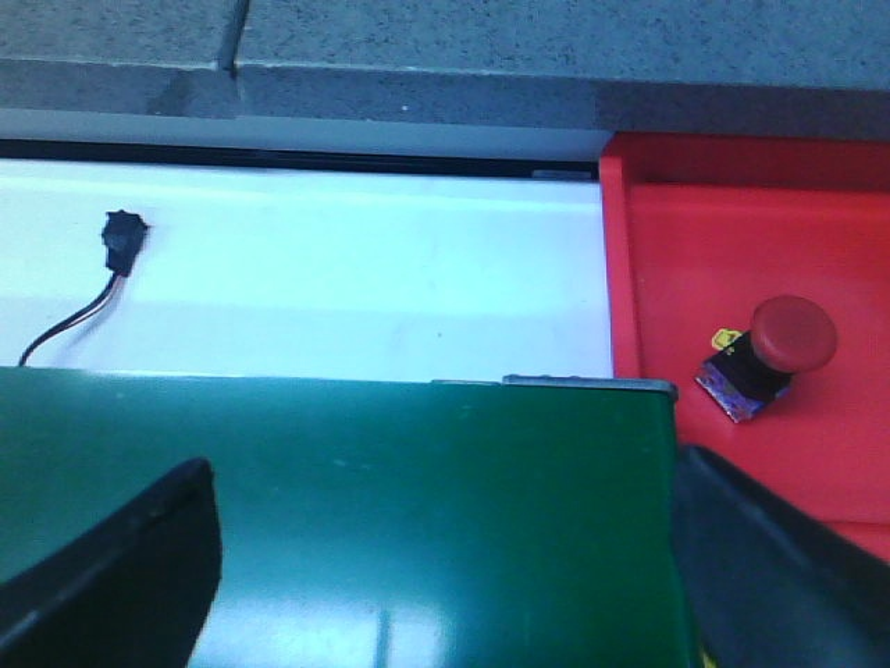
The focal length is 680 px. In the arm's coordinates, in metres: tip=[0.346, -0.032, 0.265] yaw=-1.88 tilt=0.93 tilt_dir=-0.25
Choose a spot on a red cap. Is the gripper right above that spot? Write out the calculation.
Red cap: pixel (793, 333)
Spot straight below the gripper: (494, 644)
Offset right in the image ≈ 0.143 m
Offset up in the image ≈ 0.120 m
Image right, in the arm's axes = (cos(yaw), sin(yaw)) = (cos(-1.88), sin(-1.88)) = (-0.304, -0.953)
Image up, in the arm's axes = (-sin(yaw), cos(yaw)) = (0.953, -0.304)
Move = offset right * image right + offset up * image up = 0.143 * (-0.304, -0.953) + 0.120 * (0.953, -0.304) = (0.071, -0.173) m
New position = tip + move = (0.346, -0.032) + (0.071, -0.173) = (0.417, -0.205) m
Length of the move = sqrt(0.071^2 + (-0.173)^2) = 0.187 m
Lined up (within 0.02 m)? 0.187 >= 0.02, so no
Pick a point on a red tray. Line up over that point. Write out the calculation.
Red tray: pixel (725, 223)
Spot straight below the gripper: (494, 644)
Offset right in the image ≈ 0.161 m
Offset up in the image ≈ 0.243 m
Image right, in the arm's axes = (cos(yaw), sin(yaw)) = (cos(-1.88), sin(-1.88)) = (-0.304, -0.953)
Image up, in the arm's axes = (-sin(yaw), cos(yaw)) = (0.953, -0.304)
Move = offset right * image right + offset up * image up = 0.161 * (-0.304, -0.953) + 0.243 * (0.953, -0.304) = (0.183, -0.227) m
New position = tip + move = (0.346, -0.032) + (0.183, -0.227) = (0.529, -0.259) m
Length of the move = sqrt(0.183^2 + (-0.227)^2) = 0.292 m
Already lined up (within 0.02 m)? 0.292 >= 0.02, so no
